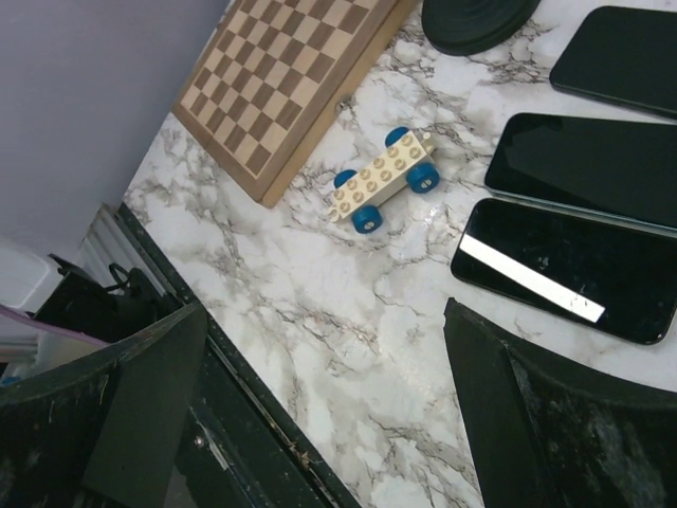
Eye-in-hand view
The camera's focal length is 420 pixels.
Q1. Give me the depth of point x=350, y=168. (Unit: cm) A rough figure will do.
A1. 43

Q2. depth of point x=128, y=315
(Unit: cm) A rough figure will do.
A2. 51

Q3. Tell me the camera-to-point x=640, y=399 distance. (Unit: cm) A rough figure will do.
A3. 6

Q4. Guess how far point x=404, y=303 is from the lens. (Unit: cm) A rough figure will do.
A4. 36

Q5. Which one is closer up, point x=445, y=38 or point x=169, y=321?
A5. point x=169, y=321

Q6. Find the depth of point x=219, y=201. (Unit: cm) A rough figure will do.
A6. 55

